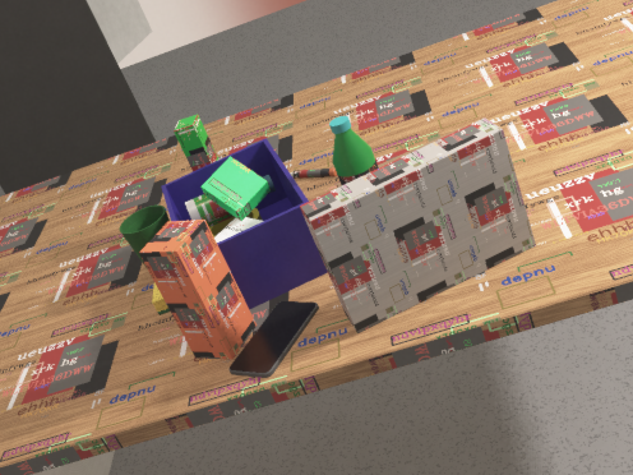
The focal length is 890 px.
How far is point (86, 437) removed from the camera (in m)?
1.210

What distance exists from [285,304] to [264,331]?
0.194 ft

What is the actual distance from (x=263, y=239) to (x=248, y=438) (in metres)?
1.149

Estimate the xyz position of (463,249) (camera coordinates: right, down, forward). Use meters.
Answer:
(0.195, 0.016, 1.180)

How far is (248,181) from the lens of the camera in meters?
1.423

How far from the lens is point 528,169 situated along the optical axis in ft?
4.551

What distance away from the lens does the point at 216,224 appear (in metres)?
1.481

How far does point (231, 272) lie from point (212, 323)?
11.3cm

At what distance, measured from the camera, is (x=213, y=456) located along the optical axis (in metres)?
2.302

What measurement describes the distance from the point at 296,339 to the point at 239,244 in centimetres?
16.6

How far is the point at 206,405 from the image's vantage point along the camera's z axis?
3.857ft

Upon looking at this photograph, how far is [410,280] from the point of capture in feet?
3.859

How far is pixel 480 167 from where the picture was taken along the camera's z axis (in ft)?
3.731

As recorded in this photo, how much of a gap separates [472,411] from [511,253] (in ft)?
3.247

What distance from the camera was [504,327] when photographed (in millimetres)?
1116

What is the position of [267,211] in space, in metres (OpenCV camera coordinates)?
(-0.087, -0.046, 1.579)

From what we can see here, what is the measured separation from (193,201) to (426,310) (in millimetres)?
480

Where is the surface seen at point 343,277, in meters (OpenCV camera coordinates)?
(0.035, 0.052, 1.146)
